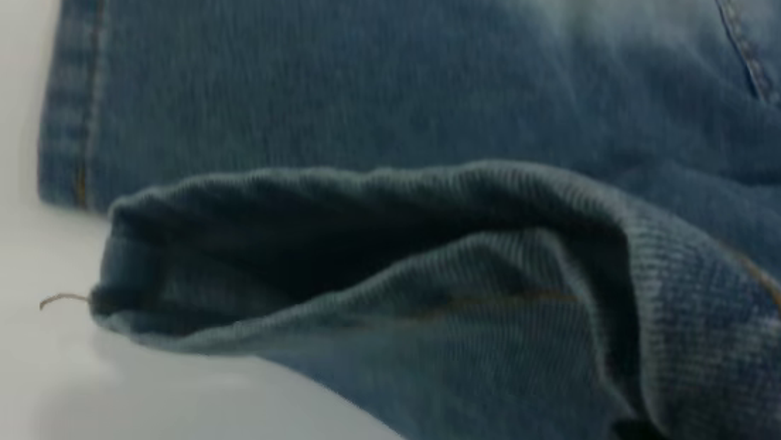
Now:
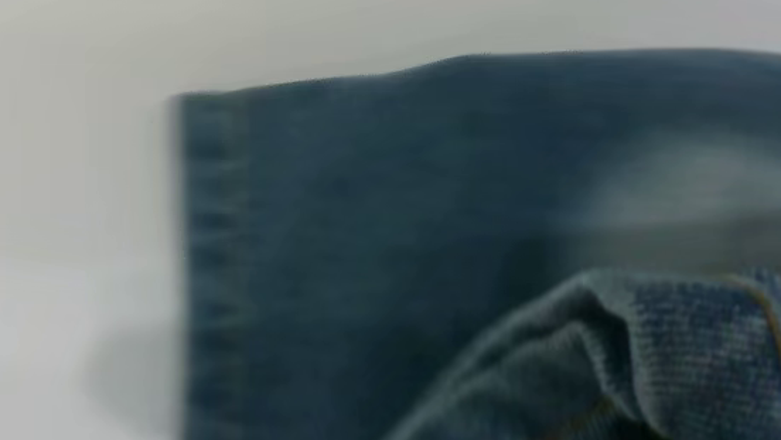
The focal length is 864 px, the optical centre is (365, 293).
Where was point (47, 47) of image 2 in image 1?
out of view
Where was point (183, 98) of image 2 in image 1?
out of view
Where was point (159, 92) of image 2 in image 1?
out of view
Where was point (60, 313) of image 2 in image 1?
out of view
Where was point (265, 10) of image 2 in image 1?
out of view
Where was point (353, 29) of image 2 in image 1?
out of view
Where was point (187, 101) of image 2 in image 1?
out of view
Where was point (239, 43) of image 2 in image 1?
out of view
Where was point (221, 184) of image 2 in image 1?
out of view
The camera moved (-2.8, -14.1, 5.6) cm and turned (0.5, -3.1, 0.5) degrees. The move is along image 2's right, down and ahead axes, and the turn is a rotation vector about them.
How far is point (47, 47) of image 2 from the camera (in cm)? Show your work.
In image 1: out of view, so can't triangulate
Depth ≈ 25.4 cm
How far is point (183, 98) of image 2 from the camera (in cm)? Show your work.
In image 1: out of view, so can't triangulate
Depth ≈ 25.4 cm
